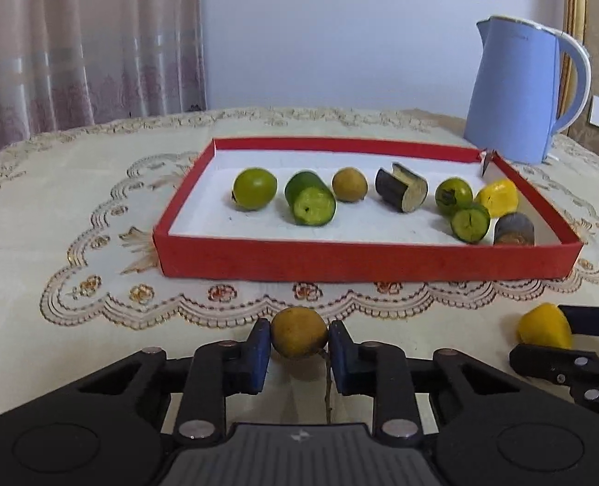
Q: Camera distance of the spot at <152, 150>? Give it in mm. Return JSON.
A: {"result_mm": 420}
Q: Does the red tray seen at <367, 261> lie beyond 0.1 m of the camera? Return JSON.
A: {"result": true}
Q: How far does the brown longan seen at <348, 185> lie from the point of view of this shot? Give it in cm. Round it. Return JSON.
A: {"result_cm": 29}
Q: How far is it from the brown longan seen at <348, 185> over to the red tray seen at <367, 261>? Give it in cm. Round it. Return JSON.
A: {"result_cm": 10}
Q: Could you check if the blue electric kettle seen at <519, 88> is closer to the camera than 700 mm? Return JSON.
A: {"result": true}
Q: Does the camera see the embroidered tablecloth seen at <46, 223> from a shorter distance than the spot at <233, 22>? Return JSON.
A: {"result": true}
